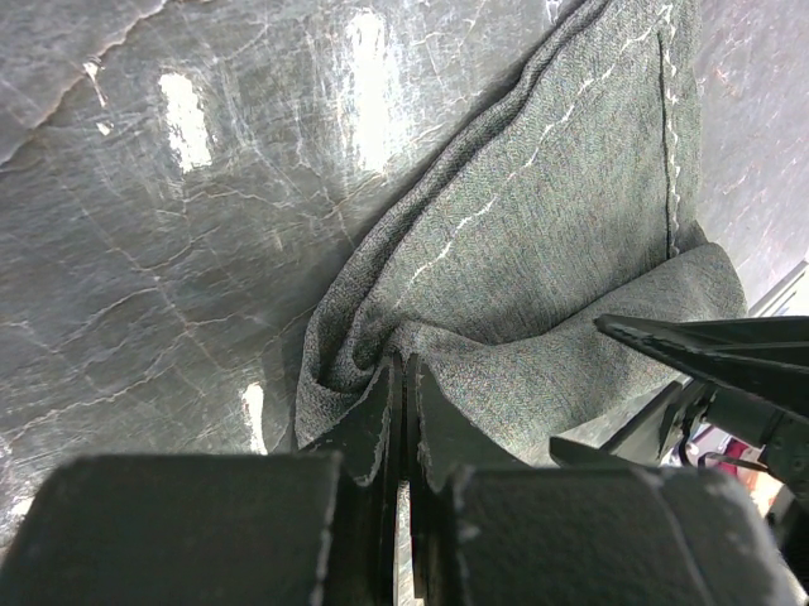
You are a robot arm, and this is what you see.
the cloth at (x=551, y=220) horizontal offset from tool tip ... 0.06 m right
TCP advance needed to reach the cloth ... 0.07 m
